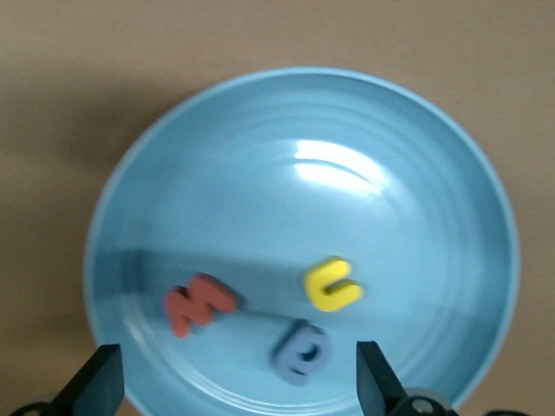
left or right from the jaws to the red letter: Left.
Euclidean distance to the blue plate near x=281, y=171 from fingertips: 82 millimetres.
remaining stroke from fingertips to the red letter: 33 millimetres.
